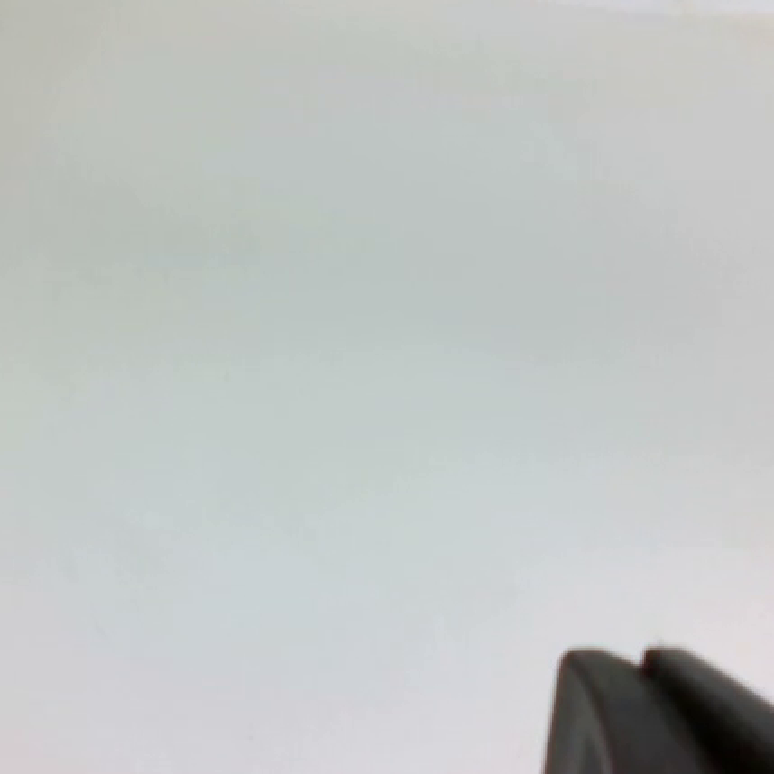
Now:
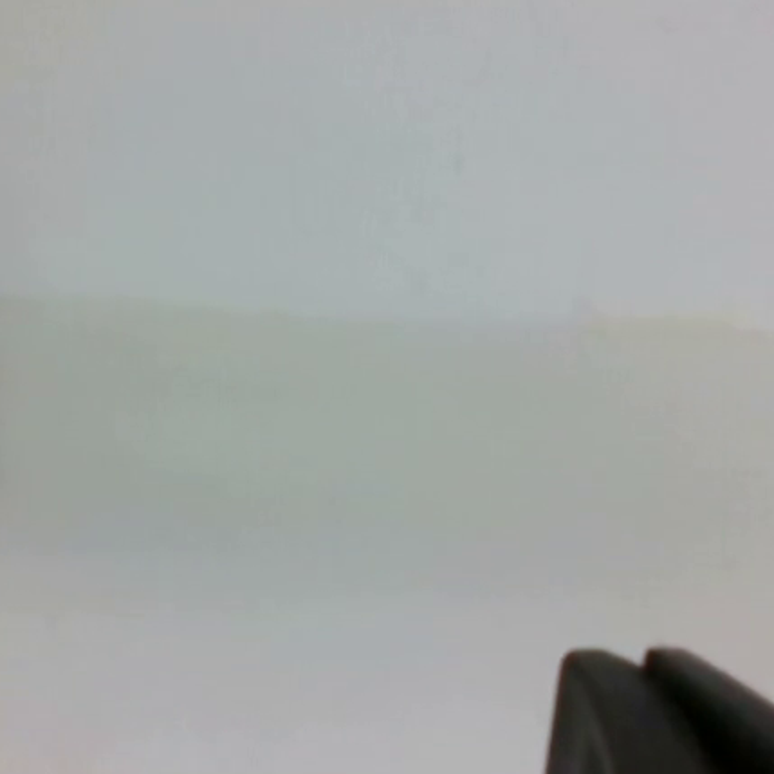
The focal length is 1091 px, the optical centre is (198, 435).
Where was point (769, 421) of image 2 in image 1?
out of view
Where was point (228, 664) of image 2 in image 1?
[239, 390]
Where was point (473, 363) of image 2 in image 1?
[540, 60]
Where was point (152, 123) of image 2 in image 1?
out of view
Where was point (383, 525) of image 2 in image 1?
[421, 246]
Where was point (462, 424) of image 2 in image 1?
[521, 134]
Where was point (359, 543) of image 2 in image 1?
[393, 265]
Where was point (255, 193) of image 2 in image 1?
out of view
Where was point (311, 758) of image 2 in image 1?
[322, 497]
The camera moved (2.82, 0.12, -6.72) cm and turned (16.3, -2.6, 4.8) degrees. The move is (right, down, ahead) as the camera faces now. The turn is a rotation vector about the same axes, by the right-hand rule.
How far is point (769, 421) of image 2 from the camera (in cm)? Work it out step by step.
Same point in image 1: out of view, so can't triangulate
Depth by eye ≈ 66.4 cm
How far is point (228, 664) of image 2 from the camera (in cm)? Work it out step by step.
Same point in image 1: (239, 390)
Lens distortion: small
Without the rotation = (239, 390) rotated by (-16.3, 2.6, -4.8) degrees = (300, 700)
Disparity in x = 300 - 228 = 72 px
Pixels from centre = 300 - 198 = 102 px
Depth = (focal length × move right - pixels from centre × move ahead) / disparity = (1091 × 2.82 - 102 × (-6.72)) / 72 = (3076.62 - (-685.44)) / 72 = 3762.06 / 72 = 52.3 cm
